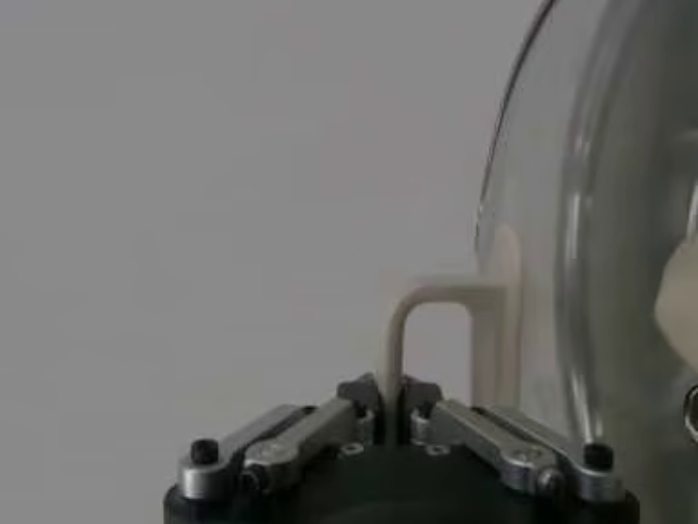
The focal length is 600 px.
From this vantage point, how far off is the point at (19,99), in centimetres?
51.8 centimetres
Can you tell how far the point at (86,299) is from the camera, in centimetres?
53.6 centimetres
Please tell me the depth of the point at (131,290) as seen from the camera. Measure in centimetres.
53.3 centimetres
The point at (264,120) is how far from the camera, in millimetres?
507 millimetres
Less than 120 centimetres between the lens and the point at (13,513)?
yes
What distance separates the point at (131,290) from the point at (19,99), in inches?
7.6 inches
